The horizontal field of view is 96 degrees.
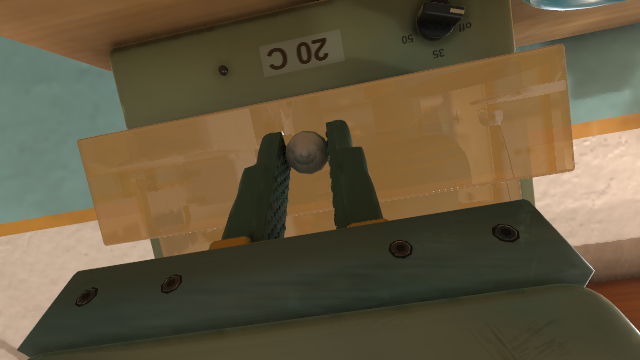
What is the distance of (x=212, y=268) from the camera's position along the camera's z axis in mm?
65

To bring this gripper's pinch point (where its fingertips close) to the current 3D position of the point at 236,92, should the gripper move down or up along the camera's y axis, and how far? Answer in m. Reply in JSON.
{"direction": "up", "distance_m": 0.047}

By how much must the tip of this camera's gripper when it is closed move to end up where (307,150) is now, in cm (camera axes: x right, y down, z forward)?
(0.1, 0.6, -1.8)

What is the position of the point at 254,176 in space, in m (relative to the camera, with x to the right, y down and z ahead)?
(-0.026, -0.001, 0.115)

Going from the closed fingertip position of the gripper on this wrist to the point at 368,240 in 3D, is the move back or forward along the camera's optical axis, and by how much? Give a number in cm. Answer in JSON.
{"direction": "back", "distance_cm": 8.9}

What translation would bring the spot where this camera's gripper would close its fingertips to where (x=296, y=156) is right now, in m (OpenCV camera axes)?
(-0.004, 0.008, -0.017)

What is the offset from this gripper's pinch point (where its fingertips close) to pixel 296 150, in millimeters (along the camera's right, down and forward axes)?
(-4, 6, -17)

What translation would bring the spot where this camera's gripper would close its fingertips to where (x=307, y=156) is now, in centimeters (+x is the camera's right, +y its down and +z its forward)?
(0.1, 0.8, -1.7)

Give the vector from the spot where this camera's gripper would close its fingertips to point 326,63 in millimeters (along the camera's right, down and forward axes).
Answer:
(11, -65, 58)

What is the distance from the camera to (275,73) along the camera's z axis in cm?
21.3

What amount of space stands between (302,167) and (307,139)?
1.3 centimetres

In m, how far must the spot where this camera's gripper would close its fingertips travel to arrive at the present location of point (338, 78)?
0.083

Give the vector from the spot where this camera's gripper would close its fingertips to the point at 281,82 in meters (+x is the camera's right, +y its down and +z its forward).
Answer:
(-0.022, -0.053, 0.063)

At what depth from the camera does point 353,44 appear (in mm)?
207

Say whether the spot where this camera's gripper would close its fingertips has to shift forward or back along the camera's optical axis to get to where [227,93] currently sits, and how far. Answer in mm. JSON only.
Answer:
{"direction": "forward", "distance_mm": 66}

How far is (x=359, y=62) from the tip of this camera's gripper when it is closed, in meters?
0.094

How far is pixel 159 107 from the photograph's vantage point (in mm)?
223

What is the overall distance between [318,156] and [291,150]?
13 mm

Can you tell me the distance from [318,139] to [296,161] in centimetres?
1.5

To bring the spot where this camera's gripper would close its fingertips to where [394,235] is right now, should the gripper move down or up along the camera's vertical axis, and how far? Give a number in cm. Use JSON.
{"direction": "down", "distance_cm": 3.1}
